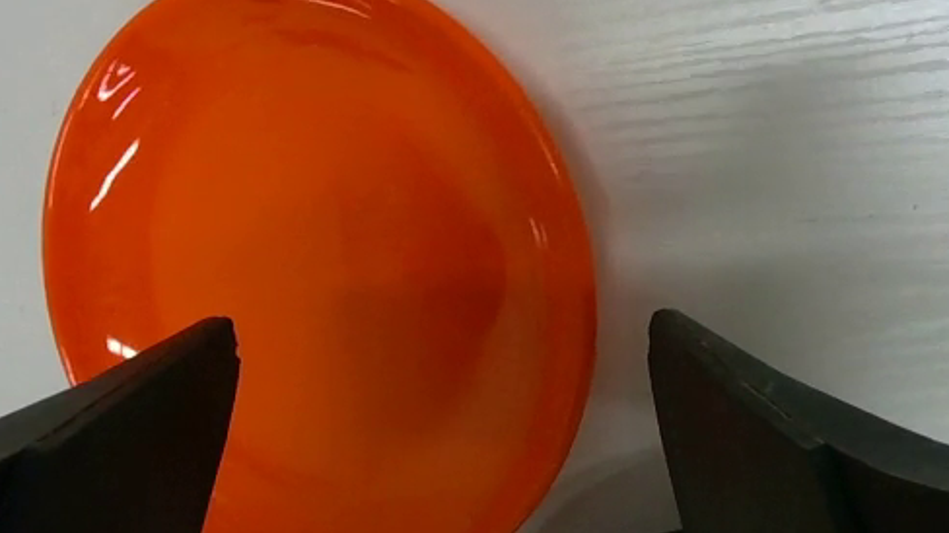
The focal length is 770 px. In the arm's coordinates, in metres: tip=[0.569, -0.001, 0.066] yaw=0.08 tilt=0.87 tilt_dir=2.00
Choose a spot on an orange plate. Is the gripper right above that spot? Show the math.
Orange plate: at (294, 156)
Where the gripper would land: (488, 308)
Gap right in the image ≈ -0.048 m
Gap up in the image ≈ 0.035 m
Image right, in the arm's axes = (cos(yaw), sin(yaw)) = (cos(0.08), sin(0.08)) = (0.997, 0.080)
Image up, in the arm's axes = (-sin(yaw), cos(yaw)) = (-0.080, 0.997)
Move = gap right * image right + gap up * image up = -0.048 * (0.997, 0.080) + 0.035 * (-0.080, 0.997) = (-0.051, 0.031) m
Target = tip + move = (0.569, -0.001) + (-0.051, 0.031) = (0.518, 0.030) m
Distance to move = sqrt((-0.051)^2 + 0.031^2) = 0.060 m
Lined up (within 0.02 m)? 0.060 >= 0.02, so no
